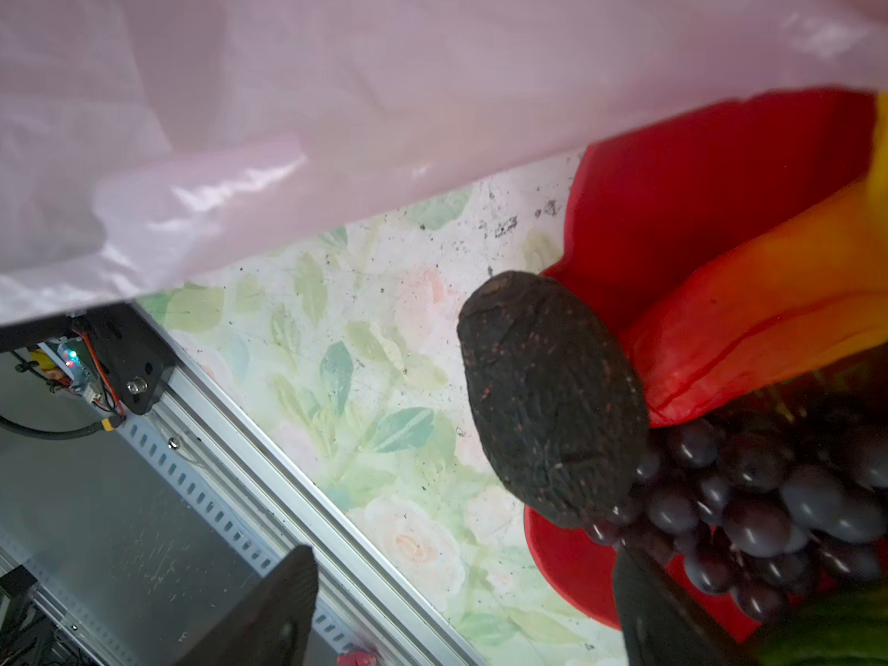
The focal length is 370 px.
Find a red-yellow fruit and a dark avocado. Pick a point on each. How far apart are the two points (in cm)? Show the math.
Red-yellow fruit: pixel (808, 276), depth ≈ 11.3 cm
Dark avocado: pixel (549, 398), depth ≈ 10.1 cm
Offset across the image ≈ 8.8 cm
Depth offset = 11.3 - 10.1 = 1.2 cm
Total distance = sqrt(offset across the image^2 + depth offset^2) = sqrt(8.8^2 + 1.2^2) = 8.9 cm
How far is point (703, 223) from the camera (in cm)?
13.7
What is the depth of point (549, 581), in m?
0.168
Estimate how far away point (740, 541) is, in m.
0.122
